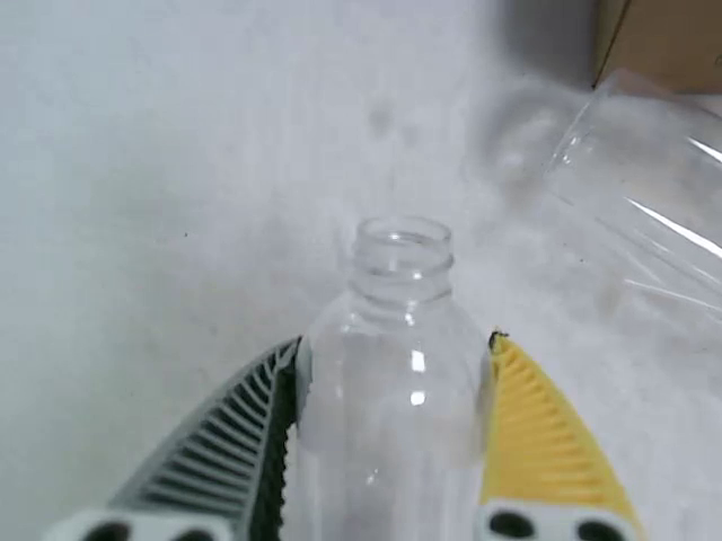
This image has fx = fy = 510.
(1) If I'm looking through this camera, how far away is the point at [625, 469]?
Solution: 15.0 cm
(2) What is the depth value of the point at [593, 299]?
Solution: 16.2 cm
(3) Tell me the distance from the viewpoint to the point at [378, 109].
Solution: 19.6 cm
